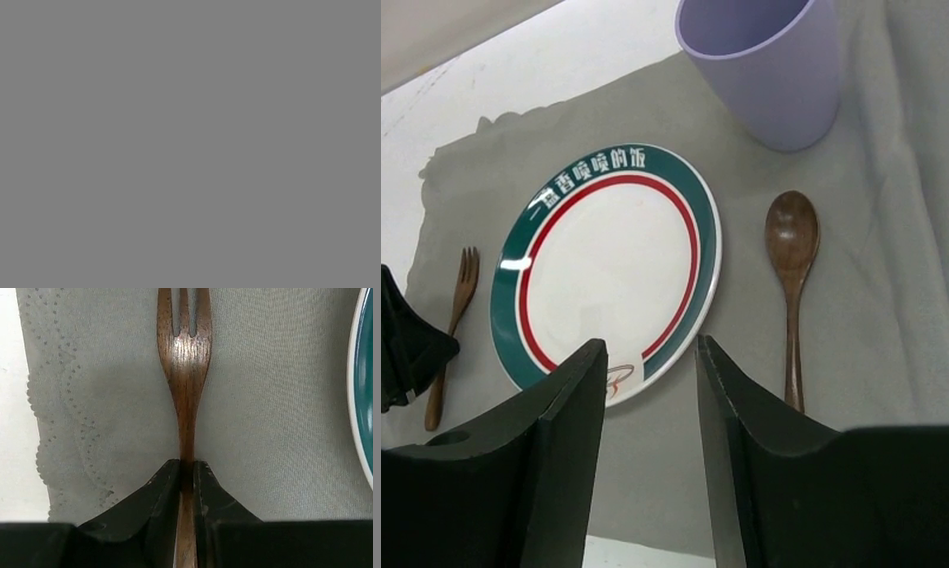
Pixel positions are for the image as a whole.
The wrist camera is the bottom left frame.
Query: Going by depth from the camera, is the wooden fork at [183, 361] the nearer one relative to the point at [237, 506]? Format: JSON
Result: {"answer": false}
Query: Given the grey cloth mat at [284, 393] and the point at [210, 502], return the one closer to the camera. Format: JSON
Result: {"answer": "point at [210, 502]"}
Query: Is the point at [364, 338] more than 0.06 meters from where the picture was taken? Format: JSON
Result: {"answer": true}
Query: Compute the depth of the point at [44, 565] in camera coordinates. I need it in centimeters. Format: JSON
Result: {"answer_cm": 3.2}
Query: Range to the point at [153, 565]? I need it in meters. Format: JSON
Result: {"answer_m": 0.077}
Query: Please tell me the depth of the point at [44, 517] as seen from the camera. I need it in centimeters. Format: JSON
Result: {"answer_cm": 19.5}
